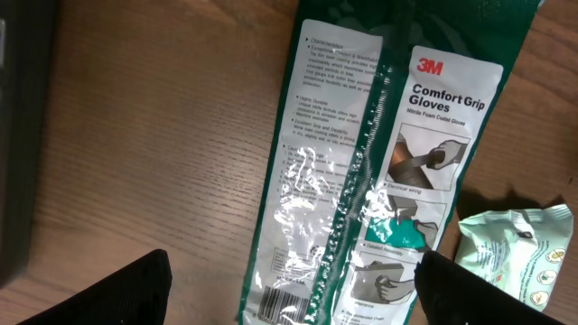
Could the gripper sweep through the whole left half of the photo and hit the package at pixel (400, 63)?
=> no
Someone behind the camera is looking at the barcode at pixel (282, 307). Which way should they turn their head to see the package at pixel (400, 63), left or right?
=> right
